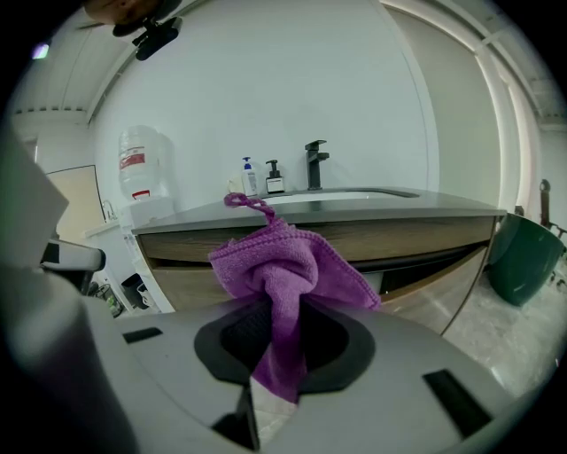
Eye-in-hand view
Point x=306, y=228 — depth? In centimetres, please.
Around 14.4 cm.

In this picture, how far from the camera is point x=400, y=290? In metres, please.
The camera is 0.140 m from point x=400, y=290.

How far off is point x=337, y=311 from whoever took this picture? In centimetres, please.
It's 6.9 cm away.

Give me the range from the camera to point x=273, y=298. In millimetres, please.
About 88 mm.

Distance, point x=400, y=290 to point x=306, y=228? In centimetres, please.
~15.9 cm

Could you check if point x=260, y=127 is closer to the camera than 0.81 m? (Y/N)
Y

